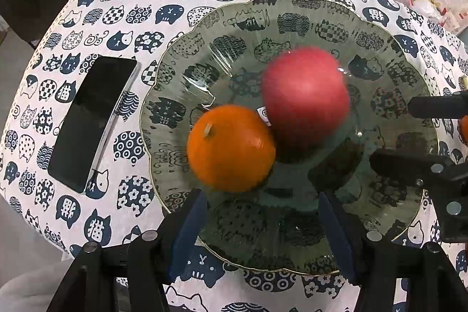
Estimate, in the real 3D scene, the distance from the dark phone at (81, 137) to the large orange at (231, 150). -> 0.176 m
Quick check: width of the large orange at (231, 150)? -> 0.064 m
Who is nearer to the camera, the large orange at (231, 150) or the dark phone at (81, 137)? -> the large orange
